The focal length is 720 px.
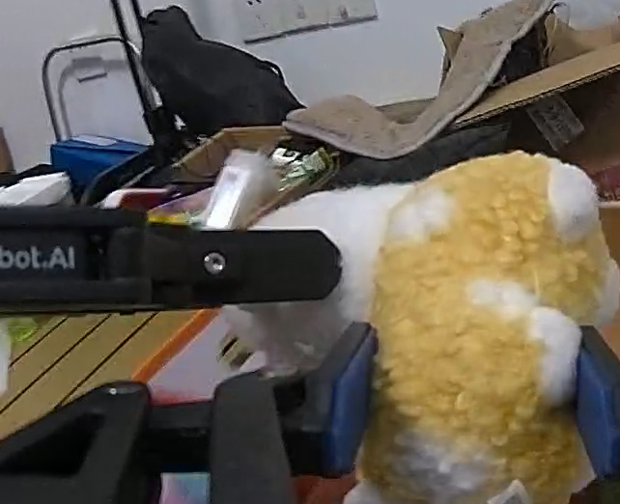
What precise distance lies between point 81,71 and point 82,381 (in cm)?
99.3

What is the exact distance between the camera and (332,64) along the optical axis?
3.893 ft

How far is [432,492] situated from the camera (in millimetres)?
131

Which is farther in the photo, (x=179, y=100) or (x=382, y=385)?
(x=179, y=100)

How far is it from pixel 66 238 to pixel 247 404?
0.062 metres

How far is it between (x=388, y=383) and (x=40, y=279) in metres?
0.071

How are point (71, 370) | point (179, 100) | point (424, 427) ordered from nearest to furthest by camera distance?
point (424, 427) < point (71, 370) < point (179, 100)

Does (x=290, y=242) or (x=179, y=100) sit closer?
(x=290, y=242)

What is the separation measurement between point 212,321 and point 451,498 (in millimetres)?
360

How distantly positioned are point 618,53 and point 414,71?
556 millimetres

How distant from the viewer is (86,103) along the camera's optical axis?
4.754ft

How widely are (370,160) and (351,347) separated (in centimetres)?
58.0

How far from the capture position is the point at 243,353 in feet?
1.619

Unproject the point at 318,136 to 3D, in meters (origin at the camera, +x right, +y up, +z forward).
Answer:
(0.008, 0.126, 0.784)

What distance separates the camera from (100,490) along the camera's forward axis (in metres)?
0.072

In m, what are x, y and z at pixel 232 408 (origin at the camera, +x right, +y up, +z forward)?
(-0.011, -0.021, 0.093)

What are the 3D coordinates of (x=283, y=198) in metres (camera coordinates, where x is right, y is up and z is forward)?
(-0.025, 0.049, 0.663)

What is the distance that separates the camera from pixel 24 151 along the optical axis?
1584 mm

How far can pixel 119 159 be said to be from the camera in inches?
51.73

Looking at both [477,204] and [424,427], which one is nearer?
[424,427]

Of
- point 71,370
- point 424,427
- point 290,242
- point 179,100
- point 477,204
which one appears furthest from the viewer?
point 179,100

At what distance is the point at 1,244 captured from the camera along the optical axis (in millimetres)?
130

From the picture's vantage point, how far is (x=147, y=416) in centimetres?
9.4
